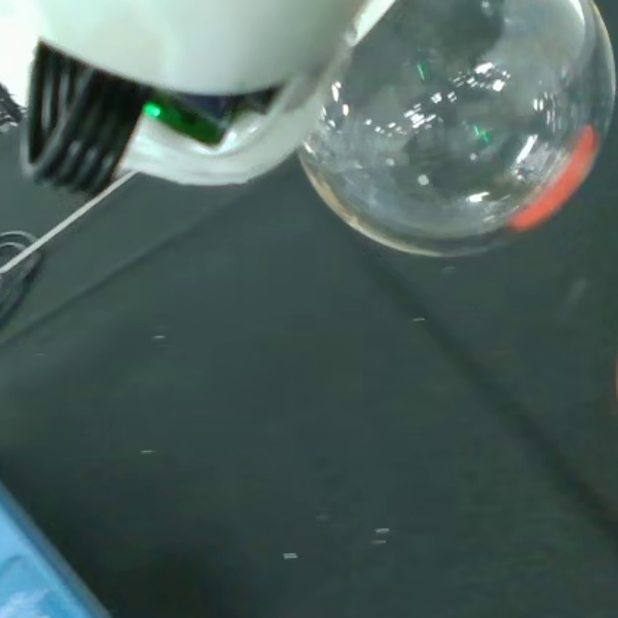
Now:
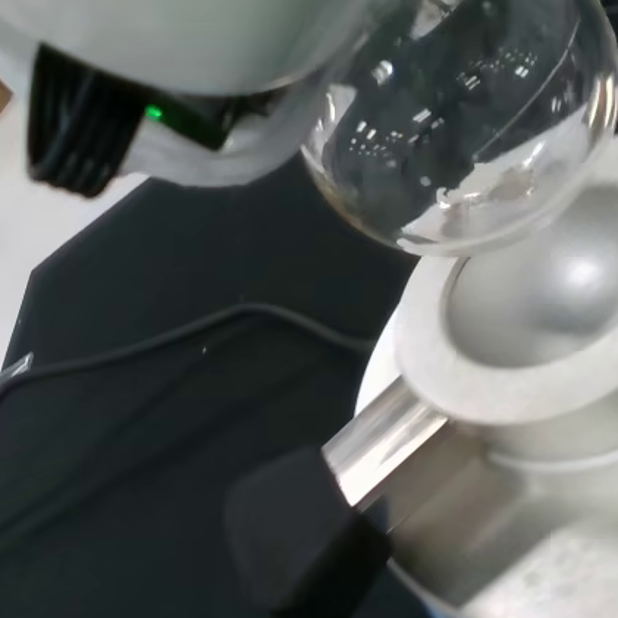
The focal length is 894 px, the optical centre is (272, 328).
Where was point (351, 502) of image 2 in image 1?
out of view
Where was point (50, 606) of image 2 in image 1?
out of view
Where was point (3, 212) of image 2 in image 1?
out of view
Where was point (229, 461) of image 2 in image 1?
out of view
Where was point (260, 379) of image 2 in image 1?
out of view
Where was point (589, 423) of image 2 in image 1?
out of view
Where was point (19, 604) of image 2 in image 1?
out of view
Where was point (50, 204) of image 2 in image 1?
out of view
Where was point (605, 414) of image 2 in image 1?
out of view
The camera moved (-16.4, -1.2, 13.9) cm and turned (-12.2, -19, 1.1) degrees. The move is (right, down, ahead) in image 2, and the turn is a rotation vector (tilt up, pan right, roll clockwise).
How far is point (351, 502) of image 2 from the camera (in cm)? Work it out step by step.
Same point in image 1: out of view, so can't triangulate
Depth: about 19.4 cm
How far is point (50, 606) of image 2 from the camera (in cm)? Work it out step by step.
Same point in image 1: out of view, so can't triangulate
Depth: about 45.2 cm
